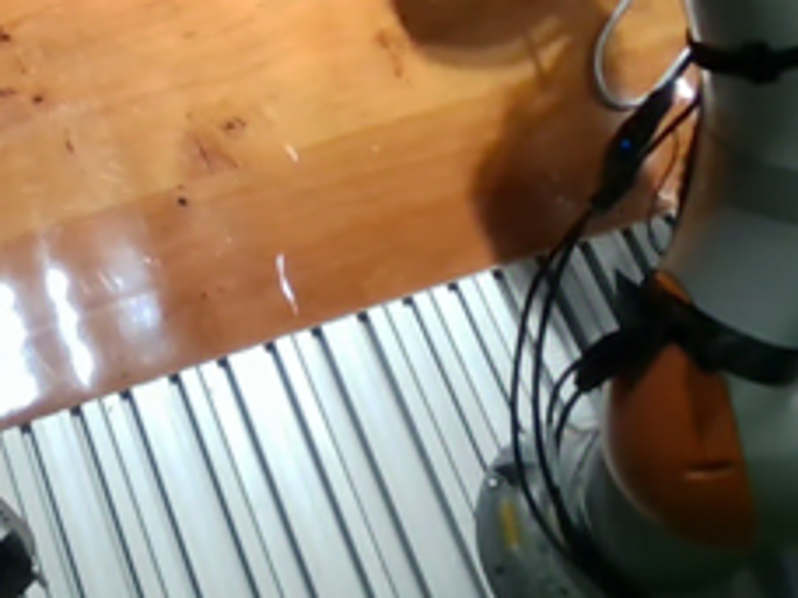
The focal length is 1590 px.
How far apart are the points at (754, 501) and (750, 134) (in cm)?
22.5
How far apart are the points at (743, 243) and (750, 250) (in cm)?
0.6
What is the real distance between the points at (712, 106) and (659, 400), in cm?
18.1
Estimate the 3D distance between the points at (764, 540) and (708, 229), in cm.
19.4
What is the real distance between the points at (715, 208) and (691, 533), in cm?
20.2
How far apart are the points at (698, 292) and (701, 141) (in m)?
0.091
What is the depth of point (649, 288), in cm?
99.2
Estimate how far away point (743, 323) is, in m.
0.935
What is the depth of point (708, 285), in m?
0.949
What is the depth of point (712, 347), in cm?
94.4
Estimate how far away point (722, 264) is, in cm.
94.3
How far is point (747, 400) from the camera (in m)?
0.940
